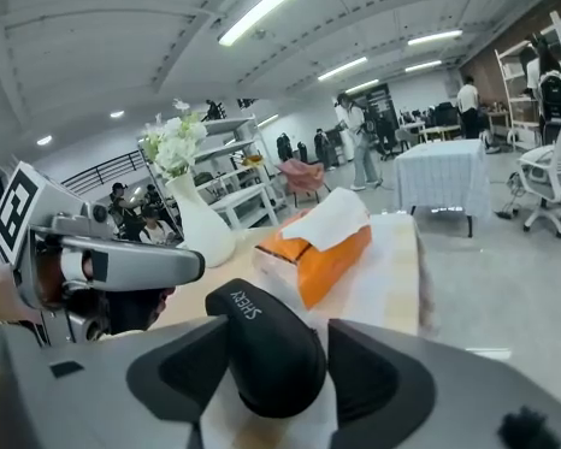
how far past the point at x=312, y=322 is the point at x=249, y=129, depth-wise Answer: approx. 309.2 cm
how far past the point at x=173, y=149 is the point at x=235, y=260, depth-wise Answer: approx. 9.9 cm
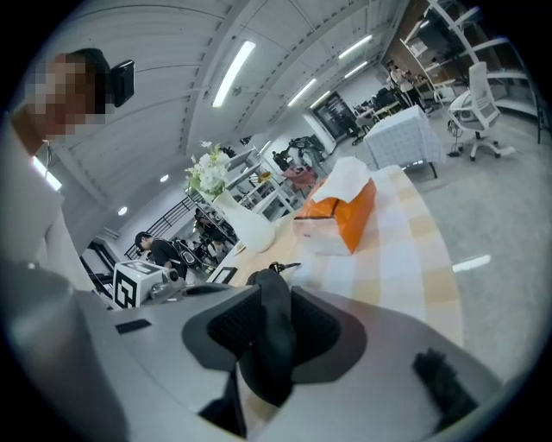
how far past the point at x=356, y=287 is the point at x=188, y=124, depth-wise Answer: approx. 162.1 cm
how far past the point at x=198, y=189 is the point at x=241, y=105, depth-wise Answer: approx. 214.1 cm
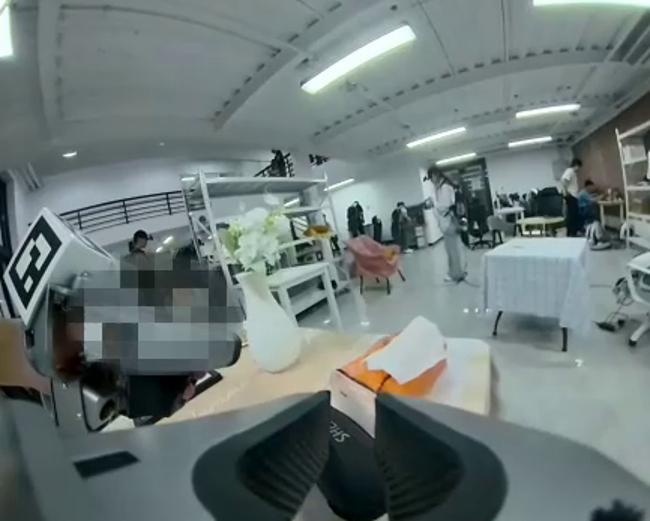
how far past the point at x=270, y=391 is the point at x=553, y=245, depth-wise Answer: approx. 72.9 cm
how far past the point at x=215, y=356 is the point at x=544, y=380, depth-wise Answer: approx. 66.1 cm
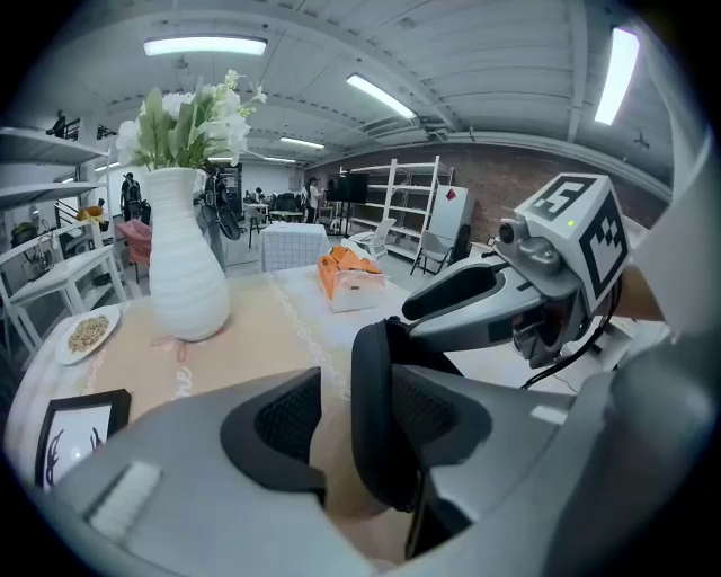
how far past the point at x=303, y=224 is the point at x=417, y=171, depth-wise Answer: approx. 99.8 cm
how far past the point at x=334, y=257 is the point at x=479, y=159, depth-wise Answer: approx. 178.8 cm
